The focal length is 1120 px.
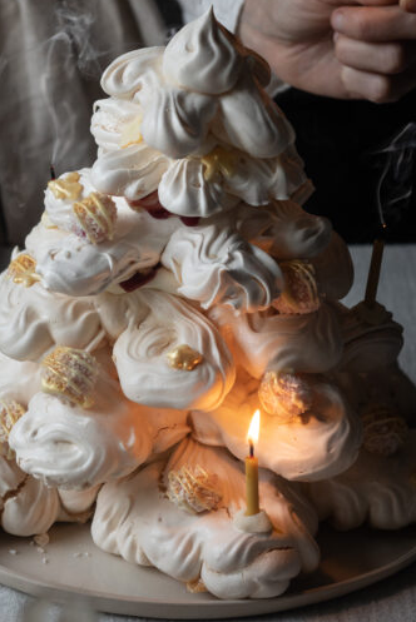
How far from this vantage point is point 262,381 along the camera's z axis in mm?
791

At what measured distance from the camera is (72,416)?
76 cm

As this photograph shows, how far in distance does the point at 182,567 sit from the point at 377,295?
0.52 metres

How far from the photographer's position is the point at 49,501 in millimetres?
831

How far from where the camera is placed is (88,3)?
4.23ft

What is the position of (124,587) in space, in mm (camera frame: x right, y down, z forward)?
(-59, 194, 794)

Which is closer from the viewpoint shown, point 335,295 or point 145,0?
point 335,295

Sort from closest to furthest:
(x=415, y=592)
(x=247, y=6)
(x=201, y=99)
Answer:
1. (x=201, y=99)
2. (x=415, y=592)
3. (x=247, y=6)

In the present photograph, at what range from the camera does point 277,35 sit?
1143mm

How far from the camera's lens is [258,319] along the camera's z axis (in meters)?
0.79

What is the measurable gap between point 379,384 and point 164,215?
10.9 inches

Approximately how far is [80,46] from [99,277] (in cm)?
67

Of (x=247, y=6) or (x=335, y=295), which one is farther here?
(x=247, y=6)

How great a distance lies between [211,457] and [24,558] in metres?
0.15

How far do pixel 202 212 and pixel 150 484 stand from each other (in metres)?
0.23

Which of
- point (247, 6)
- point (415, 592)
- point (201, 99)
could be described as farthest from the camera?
point (247, 6)

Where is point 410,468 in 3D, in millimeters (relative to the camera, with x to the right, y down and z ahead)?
(154, 120, 878)

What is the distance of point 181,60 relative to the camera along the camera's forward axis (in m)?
0.69

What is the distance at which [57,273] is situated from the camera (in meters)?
0.72

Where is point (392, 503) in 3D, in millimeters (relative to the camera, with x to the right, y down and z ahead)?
(136, 142, 848)

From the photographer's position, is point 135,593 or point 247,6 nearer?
point 135,593

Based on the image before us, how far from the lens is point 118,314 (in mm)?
778

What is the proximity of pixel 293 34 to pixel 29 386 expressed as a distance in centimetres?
50
